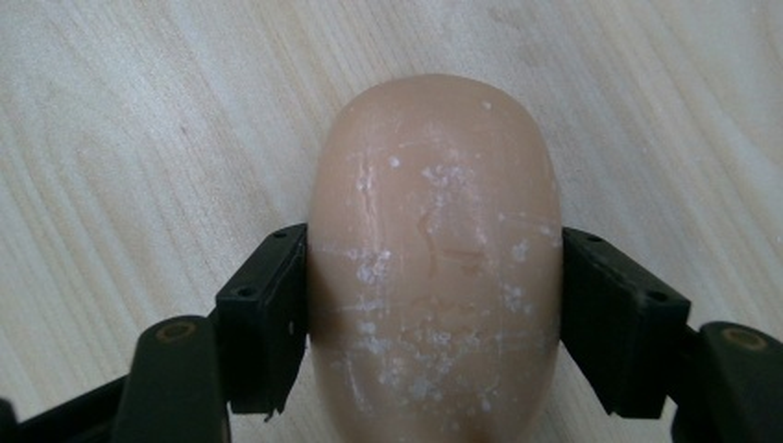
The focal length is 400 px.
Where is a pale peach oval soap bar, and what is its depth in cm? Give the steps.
Location: (436, 246)
Edges: (309, 259), (560, 259)
Size in the image = 560 − 309 = 251 px
Physical size ≈ 4.8 cm
Distance from the camera = focal length × physical size ÷ size in the image = 400 × 4.8 ÷ 251 = 7.6 cm
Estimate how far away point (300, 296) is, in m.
0.079
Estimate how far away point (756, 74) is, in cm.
11.0
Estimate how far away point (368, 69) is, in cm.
10.6
